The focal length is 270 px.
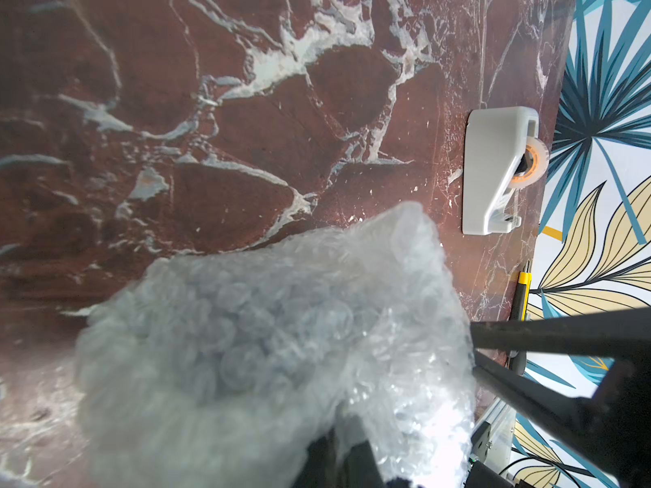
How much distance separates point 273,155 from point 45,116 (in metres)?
0.08

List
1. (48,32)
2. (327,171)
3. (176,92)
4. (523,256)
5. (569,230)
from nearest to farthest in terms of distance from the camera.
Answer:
(48,32), (176,92), (327,171), (523,256), (569,230)

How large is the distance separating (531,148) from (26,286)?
349 mm

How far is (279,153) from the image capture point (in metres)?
0.15

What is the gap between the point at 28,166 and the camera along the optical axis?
91 mm

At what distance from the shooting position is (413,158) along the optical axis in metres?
0.22

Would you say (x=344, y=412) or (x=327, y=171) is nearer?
(x=344, y=412)

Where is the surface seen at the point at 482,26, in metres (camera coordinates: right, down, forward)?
(0.153, -0.199, 0.260)

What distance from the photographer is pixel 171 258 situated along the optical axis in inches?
4.77

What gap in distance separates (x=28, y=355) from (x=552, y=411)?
0.653ft

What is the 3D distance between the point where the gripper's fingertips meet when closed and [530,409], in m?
0.09

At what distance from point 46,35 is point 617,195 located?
724 millimetres

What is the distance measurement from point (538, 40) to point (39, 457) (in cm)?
58.0

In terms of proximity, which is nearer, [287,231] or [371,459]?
[371,459]

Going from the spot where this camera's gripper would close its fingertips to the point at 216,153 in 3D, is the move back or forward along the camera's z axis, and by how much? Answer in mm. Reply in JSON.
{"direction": "forward", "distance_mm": 31}

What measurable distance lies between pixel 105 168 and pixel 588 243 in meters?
0.71

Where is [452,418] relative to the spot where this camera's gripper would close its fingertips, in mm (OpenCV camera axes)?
(44, 11, 5)

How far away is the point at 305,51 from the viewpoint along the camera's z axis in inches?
5.74

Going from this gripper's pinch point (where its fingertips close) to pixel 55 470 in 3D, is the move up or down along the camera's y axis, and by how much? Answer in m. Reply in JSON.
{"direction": "down", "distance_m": 0.031}

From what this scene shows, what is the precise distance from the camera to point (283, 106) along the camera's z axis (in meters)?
0.14

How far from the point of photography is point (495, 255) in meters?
0.38

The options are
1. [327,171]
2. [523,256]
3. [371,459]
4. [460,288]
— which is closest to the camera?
[371,459]

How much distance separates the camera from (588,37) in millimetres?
480

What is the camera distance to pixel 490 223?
0.28 metres

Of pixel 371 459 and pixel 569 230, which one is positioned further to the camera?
pixel 569 230

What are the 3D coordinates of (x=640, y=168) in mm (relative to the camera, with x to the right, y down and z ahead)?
(542, -121, 449)

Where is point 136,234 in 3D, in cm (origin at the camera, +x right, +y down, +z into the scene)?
(-7.5, -0.4, 11.2)
